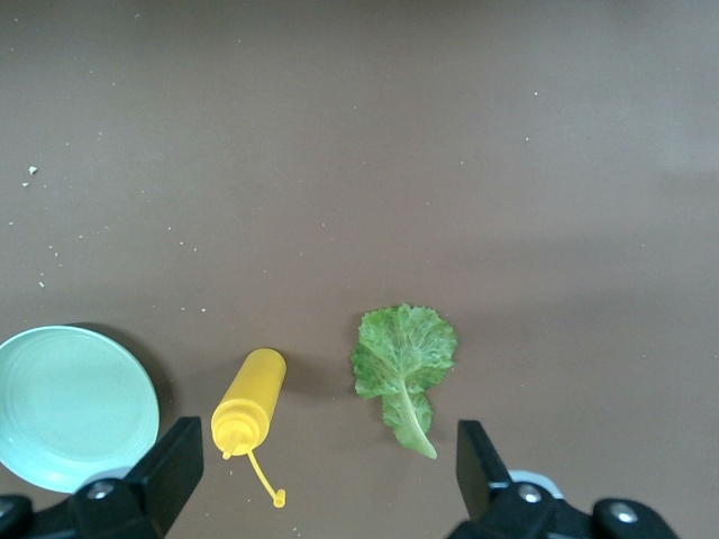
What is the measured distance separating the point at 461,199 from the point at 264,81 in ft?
0.78

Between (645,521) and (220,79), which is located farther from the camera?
(220,79)

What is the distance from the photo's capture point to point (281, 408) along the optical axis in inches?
19.84

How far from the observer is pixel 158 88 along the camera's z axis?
441 millimetres

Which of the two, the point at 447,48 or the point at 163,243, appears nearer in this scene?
the point at 447,48

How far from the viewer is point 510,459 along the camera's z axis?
51.9 cm

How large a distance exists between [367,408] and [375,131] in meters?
0.31

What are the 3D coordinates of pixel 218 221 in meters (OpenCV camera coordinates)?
(-0.154, -0.053, 0.465)

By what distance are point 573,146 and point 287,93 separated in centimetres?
30.4

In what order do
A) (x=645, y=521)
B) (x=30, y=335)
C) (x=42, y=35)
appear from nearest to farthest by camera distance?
(x=645, y=521) < (x=42, y=35) < (x=30, y=335)

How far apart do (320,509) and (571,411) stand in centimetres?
32.3

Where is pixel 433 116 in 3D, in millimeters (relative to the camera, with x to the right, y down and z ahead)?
(73, -161, 449)

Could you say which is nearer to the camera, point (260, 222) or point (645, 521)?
point (645, 521)

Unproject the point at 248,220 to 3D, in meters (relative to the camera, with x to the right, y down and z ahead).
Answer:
(-0.122, -0.054, 0.466)

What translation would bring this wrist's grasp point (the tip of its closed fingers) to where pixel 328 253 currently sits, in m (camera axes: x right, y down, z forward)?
(-0.026, -0.080, 0.309)

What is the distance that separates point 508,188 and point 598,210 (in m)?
0.10

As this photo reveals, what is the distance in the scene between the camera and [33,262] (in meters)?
0.47

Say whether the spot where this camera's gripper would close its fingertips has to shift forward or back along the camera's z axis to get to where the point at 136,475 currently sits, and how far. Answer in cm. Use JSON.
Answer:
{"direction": "back", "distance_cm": 5.0}

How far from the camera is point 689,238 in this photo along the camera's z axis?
474mm

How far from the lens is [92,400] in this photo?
0.49 metres

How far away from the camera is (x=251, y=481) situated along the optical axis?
1.704 ft

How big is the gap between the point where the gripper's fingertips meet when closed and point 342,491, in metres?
0.41

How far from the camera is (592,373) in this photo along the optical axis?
500mm

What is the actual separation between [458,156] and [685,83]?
0.24 metres

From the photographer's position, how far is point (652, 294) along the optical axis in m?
0.48

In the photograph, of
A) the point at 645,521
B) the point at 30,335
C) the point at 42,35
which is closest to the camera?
the point at 645,521

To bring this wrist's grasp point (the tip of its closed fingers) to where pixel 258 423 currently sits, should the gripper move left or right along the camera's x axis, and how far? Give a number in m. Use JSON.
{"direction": "left", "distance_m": 0.073}
